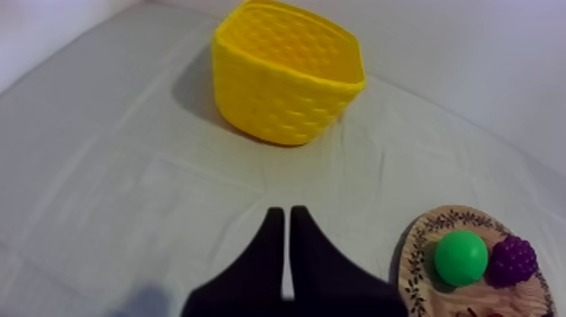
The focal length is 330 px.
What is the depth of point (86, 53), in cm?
46.4
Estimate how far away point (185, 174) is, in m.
0.36
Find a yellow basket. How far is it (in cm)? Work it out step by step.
Position in the image: (278, 109)
Opposite edges: (211, 42), (348, 104)
Apparent size = √((348 - 211)² + (104 - 42)²) = 150 px
Actual size ≈ 18.0 cm
Depth = focal length × actual size / apparent size = 330 × 18.0 / 150 = 39.6 cm
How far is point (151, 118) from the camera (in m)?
0.41
